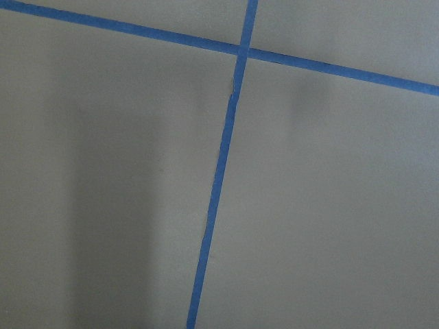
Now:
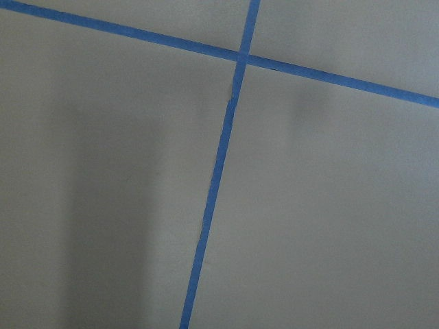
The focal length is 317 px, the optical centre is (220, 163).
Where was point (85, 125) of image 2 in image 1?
[87, 123]
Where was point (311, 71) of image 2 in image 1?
[313, 63]
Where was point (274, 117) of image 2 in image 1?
[276, 110]
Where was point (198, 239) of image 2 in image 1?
[203, 234]
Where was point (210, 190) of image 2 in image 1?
[213, 185]
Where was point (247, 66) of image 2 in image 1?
[248, 59]
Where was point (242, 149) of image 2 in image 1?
[245, 143]
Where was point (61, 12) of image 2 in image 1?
[59, 10]
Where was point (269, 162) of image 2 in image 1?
[272, 156]
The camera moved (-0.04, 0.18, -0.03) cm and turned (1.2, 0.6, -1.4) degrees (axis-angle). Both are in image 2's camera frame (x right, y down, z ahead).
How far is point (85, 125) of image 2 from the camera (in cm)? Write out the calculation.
Same point in image 1: (87, 123)
Lens distortion: small
Corrected for the turn = (87, 123) rotated by (-1.2, -0.6, 1.4) degrees = (84, 126)
Shift in x = 84 - 85 = -1 px, too small to triangulate
Depth: about 33.0 cm
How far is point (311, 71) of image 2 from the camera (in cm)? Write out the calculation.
Same point in image 1: (313, 63)
Lens distortion: small
Corrected for the turn = (313, 63) rotated by (-1.2, -0.6, 1.4) degrees = (311, 73)
Shift in y = 73 - 71 = 2 px, too small to triangulate
Depth: about 33.3 cm
